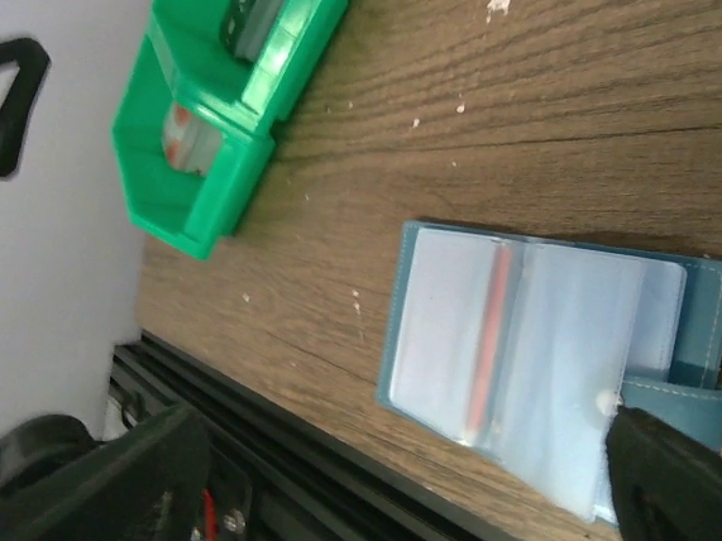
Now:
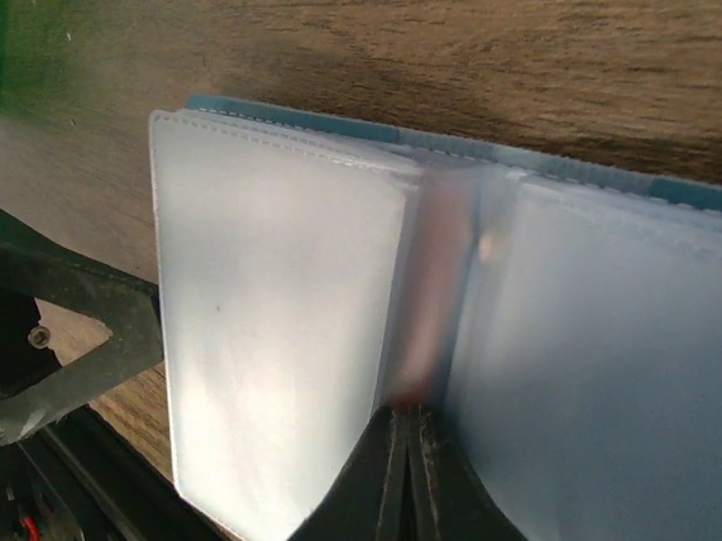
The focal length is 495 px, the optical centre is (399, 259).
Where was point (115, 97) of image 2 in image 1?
[329, 223]
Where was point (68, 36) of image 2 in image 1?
[307, 197]
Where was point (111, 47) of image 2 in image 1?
[331, 201]
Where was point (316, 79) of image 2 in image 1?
[430, 212]
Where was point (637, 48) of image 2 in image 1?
[529, 199]
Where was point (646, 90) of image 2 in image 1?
[532, 211]
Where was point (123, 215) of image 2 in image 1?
[321, 279]
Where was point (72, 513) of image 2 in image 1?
[243, 474]
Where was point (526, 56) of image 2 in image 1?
[500, 202]
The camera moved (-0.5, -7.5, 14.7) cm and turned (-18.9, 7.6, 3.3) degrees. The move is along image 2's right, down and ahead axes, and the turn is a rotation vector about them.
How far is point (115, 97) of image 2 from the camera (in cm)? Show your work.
Match in image 1: (329, 223)
Lens distortion: small
Corrected for the turn = (329, 223) rotated by (18.9, -7.6, -3.3) degrees = (244, 51)
Shift in x = 244 − 115 = 129 px
Pixels from centre = 244 − 399 = -155 px
Depth = (focal length × move right − pixels from centre × move ahead) / shift = (495 × (-0.5) − (-155) × 14.7) / 129 = (-247.5 − (-2278.5)) / 129 = 2031 / 129 = 15.7 cm
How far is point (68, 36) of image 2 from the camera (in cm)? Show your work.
Match in image 1: (307, 197)
Lens distortion: small
Corrected for the turn = (307, 197) rotated by (18.9, -7.6, -3.3) degrees = (214, 20)
Shift in x = 214 − 68 = 146 px
Pixels from centre = 214 − 399 = -185 px
Depth = (focal length × move right − pixels from centre × move ahead) / shift = (495 × (-0.5) − (-185) × 14.7) / 146 = (-247.5 − (-2719.5)) / 146 = 2472 / 146 = 16.9 cm
